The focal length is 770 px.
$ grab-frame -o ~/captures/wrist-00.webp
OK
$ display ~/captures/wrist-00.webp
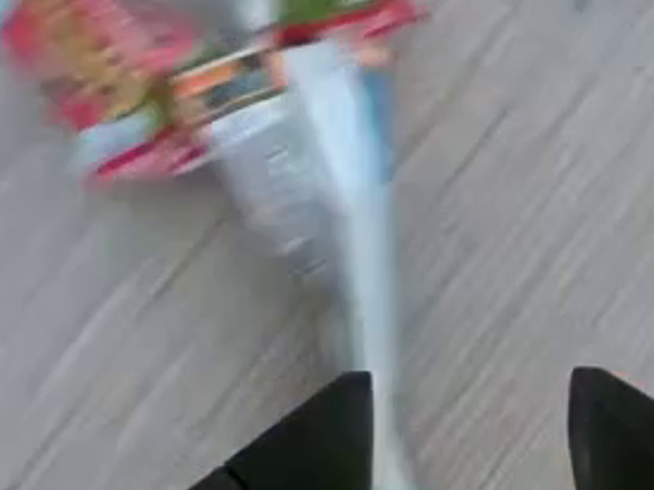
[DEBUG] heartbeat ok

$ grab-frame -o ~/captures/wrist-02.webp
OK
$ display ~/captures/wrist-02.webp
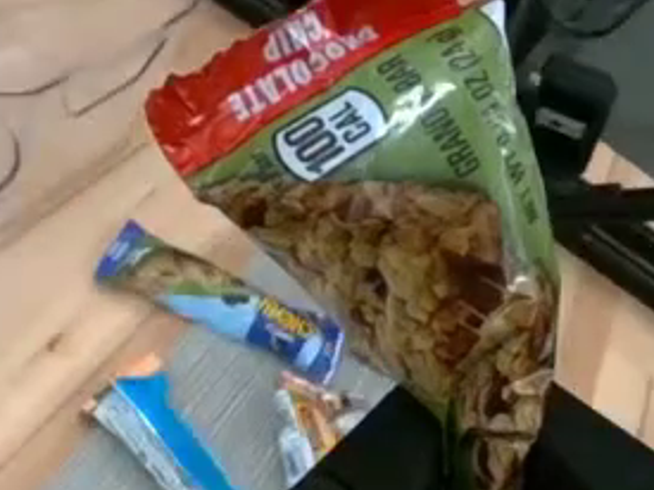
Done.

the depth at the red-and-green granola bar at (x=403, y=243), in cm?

9.1

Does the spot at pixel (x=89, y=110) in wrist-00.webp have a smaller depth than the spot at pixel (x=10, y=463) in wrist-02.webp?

Yes.

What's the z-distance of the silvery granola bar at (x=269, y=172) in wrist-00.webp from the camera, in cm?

18.0

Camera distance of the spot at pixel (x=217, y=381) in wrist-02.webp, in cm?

41.1

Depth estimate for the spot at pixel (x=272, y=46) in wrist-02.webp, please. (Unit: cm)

10.0

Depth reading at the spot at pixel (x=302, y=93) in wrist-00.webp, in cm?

17.4

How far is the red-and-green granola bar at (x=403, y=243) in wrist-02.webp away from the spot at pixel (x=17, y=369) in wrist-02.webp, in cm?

33.2

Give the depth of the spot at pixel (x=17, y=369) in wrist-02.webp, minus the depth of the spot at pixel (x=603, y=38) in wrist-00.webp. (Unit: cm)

16.9

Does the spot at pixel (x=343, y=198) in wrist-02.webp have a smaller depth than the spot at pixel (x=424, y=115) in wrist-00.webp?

Yes.

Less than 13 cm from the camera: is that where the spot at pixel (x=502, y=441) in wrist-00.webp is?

No.

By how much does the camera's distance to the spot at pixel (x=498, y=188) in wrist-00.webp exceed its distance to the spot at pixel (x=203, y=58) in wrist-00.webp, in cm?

3.5

